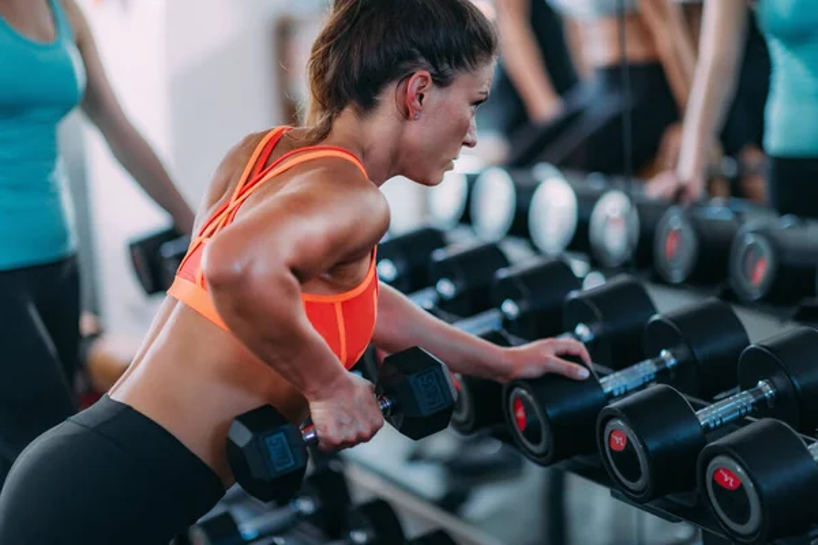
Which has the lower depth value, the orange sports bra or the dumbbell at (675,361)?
The orange sports bra.
